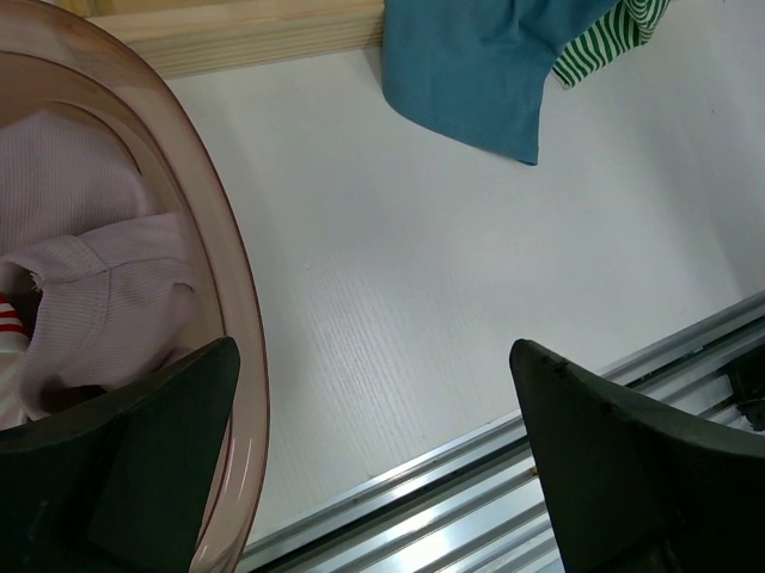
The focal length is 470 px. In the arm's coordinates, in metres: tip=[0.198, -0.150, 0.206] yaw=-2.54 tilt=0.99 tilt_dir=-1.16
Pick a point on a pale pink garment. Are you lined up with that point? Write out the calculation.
Pale pink garment: pixel (115, 283)
Going straight down, the gripper lands at: (305, 343)
Error right in the picture ≈ -0.099 m
Error up in the picture ≈ 0.028 m
Picture right, in the arm's axes = (cos(yaw), sin(yaw)) = (cos(-2.54), sin(-2.54)) = (-0.824, -0.566)
Picture up, in the arm's axes = (-sin(yaw), cos(yaw)) = (0.566, -0.824)
Move = error right × picture right + error up × picture up = -0.099 × (-0.824, -0.566) + 0.028 × (0.566, -0.824) = (0.097, 0.033) m
Target = tip + move = (0.198, -0.150) + (0.097, 0.033) = (0.295, -0.117) m
Length of the move = √(0.097² + 0.033²) = 0.102 m
Lined up (within 0.02 m)? 0.102 ≥ 0.02, so no
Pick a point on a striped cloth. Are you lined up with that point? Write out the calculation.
Striped cloth: pixel (625, 29)
Going straight down, the gripper lands at: (305, 343)
Error right in the picture ≈ 0.271 m
Error up in the picture ≈ 0.280 m
Picture right, in the arm's axes = (cos(yaw), sin(yaw)) = (cos(-2.54), sin(-2.54)) = (-0.824, -0.566)
Picture up, in the arm's axes = (-sin(yaw), cos(yaw)) = (0.566, -0.824)
Move = error right × picture right + error up × picture up = 0.271 × (-0.824, -0.566) + 0.280 × (0.566, -0.824) = (-0.065, -0.384) m
Target = tip + move = (0.198, -0.150) + (-0.065, -0.384) = (0.133, -0.534) m
Length of the move = √((-0.065)² + (-0.384)²) = 0.389 m
Lined up (within 0.02 m)? 0.389 ≥ 0.02, so no
